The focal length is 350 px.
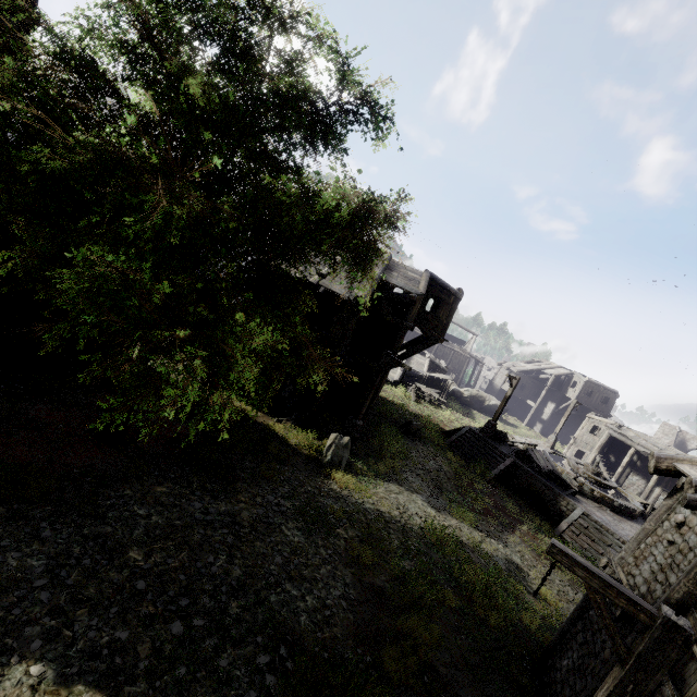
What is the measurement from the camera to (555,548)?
481 centimetres

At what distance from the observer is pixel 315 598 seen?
25.5 feet

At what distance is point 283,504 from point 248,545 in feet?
6.96

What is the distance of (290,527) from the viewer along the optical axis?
31.6ft

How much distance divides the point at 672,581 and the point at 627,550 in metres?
2.05

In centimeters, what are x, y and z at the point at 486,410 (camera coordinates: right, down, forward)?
(1624, 726, 4109)

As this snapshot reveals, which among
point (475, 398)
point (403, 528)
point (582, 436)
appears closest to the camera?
point (403, 528)

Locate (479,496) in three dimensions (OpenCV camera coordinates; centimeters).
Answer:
(695, 781, 1845)

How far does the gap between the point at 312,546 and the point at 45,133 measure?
10196 mm

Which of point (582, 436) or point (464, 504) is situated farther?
point (582, 436)

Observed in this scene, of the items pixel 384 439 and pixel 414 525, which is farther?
pixel 384 439

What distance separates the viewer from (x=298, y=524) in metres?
9.94

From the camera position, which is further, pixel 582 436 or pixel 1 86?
pixel 582 436

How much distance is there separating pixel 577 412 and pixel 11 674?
5105 centimetres

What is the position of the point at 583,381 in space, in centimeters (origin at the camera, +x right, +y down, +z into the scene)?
(2809, 398, 4172)

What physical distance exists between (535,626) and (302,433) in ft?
32.6

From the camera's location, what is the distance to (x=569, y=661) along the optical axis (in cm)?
802

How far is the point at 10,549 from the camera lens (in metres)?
5.99

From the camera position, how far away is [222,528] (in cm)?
852

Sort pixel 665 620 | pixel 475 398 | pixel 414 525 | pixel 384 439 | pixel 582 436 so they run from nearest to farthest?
pixel 665 620, pixel 414 525, pixel 384 439, pixel 582 436, pixel 475 398

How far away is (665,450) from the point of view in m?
30.6

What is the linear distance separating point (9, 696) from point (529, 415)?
4876 centimetres

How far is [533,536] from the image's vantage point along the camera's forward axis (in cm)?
1688
